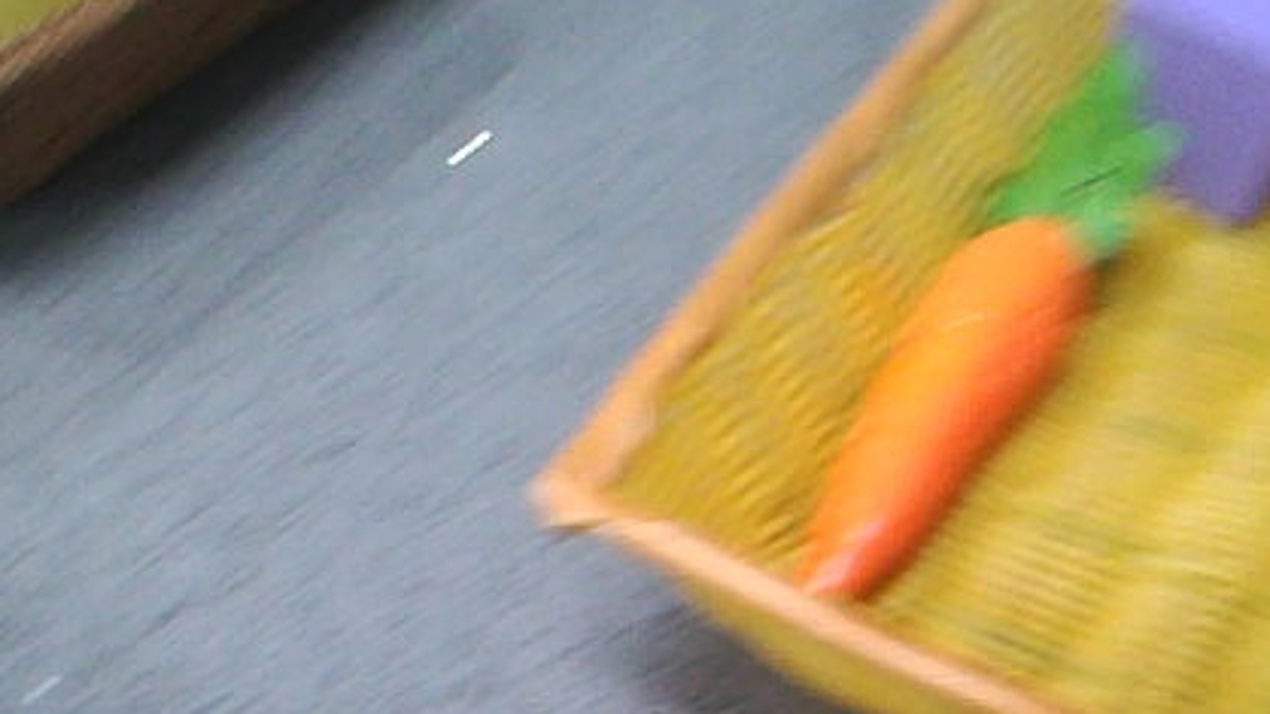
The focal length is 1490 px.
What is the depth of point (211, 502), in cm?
40.3
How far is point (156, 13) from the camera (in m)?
0.478
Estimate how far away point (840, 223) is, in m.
0.405
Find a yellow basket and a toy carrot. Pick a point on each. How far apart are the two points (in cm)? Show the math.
Yellow basket: at (1122, 606), depth ≈ 36.9 cm
Toy carrot: at (985, 338), depth ≈ 38.9 cm
Gap in the image plane ≈ 7.3 cm
Depth gap = 38.9 - 36.9 = 2.0 cm
Straight-line distance = sqrt(gap in the image plane^2 + depth gap^2) = sqrt(7.3^2 + 2.0^2) = 7.6 cm
